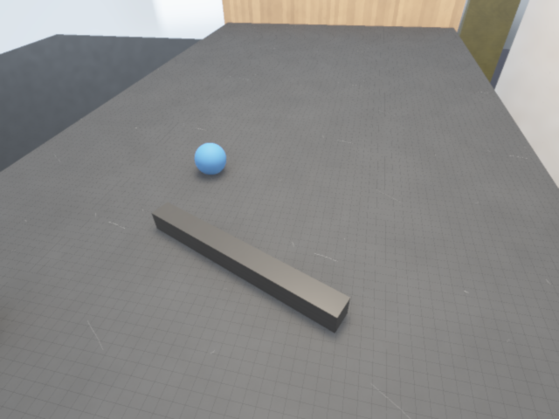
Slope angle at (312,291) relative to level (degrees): 0
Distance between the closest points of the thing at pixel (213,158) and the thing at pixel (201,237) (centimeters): 7.4
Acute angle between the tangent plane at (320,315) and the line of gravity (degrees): 0
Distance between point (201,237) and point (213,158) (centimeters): 12.9
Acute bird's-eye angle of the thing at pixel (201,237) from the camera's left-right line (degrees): 35
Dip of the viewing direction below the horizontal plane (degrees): 40
